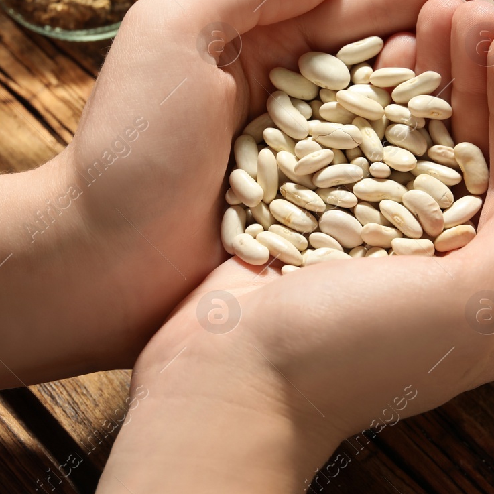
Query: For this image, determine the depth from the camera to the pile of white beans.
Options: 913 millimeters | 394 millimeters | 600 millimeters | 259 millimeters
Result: 394 millimeters
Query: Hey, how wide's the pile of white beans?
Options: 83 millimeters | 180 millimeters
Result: 83 millimeters
